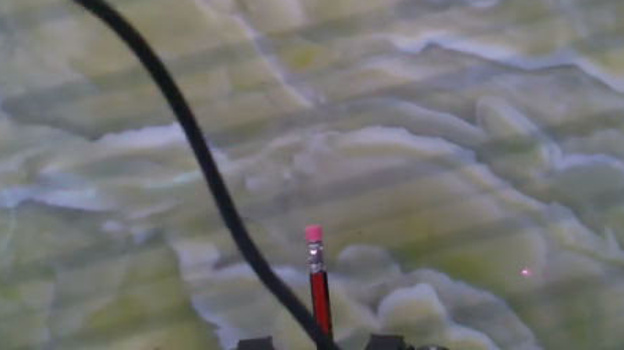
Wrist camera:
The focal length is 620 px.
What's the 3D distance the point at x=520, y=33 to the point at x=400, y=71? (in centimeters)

6.3 centimetres.

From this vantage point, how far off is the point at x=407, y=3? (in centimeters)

30.7 centimetres.

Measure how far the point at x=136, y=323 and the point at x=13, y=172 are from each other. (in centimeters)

9.4 centimetres.

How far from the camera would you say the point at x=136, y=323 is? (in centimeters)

31.1 centimetres.

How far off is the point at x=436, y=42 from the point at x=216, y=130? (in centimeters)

11.7 centimetres.

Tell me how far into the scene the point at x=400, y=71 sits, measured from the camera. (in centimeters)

30.9 centimetres.

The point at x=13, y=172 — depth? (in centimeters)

30.6 centimetres.

